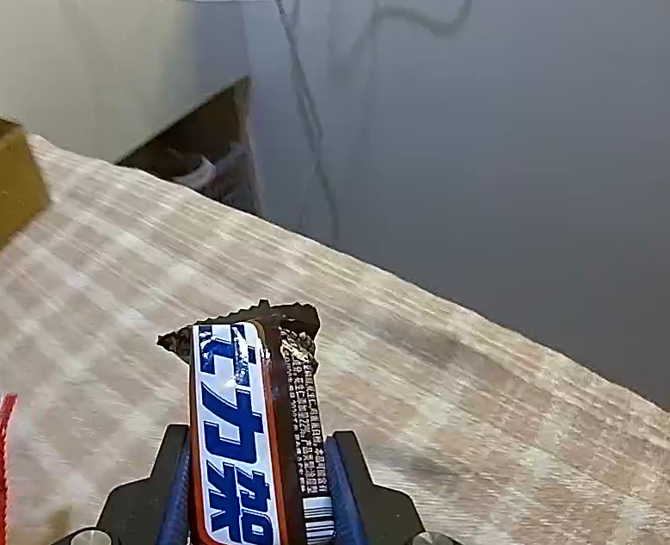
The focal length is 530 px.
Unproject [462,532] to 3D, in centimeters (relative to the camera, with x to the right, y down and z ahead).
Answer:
(5.0, 9.3, 17.4)

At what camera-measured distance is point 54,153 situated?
15.06 inches

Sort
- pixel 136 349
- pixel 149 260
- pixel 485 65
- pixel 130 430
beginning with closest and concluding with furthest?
pixel 130 430 < pixel 136 349 < pixel 149 260 < pixel 485 65

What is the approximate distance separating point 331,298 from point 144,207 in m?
0.142

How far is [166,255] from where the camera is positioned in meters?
0.285

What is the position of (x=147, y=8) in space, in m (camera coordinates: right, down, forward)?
(-0.215, -0.328, 0.561)

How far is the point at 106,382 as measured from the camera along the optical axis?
0.739ft

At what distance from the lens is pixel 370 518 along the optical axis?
0.286ft

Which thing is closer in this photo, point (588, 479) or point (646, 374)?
point (588, 479)

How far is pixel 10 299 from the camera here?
266mm

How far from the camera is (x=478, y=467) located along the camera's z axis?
19.2 cm

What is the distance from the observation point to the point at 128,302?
0.261 m

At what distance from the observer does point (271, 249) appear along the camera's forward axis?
286mm

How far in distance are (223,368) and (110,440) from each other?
0.125 meters

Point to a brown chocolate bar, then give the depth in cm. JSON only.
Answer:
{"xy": [252, 447], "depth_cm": 10.5}

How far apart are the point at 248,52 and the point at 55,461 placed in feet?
2.255

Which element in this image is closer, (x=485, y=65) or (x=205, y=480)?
(x=205, y=480)

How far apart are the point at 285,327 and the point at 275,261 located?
15.6cm
